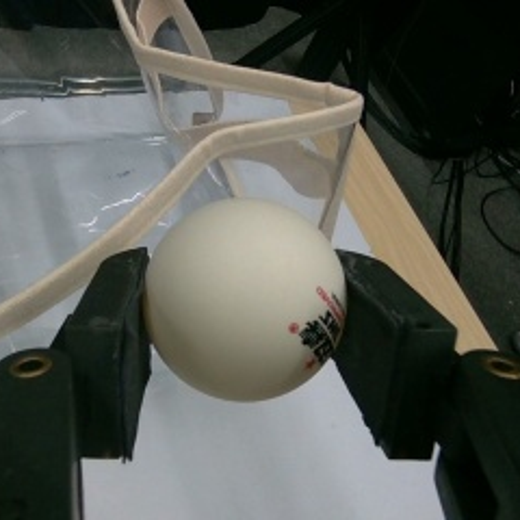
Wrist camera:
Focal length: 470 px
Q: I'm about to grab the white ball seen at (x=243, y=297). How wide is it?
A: Approx. 3.6 centimeters
